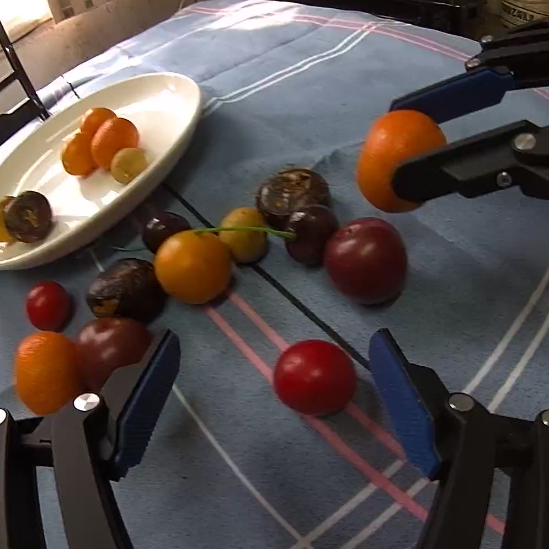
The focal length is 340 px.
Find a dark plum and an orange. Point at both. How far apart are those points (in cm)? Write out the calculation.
Dark plum: pixel (364, 260), depth ≈ 13.6 cm
Orange: pixel (193, 265), depth ≈ 15.4 cm
Gap across the image ≈ 7.4 cm
Depth gap = 15.4 − 13.6 = 1.8 cm
Straight-line distance = √(gap across the image² + depth gap²) = √(7.4² + 1.8²) = 7.6 cm
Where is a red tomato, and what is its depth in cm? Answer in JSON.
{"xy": [314, 384], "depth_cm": 11.4}
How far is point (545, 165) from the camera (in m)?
0.07
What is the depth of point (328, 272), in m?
0.15
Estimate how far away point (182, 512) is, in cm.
10.7
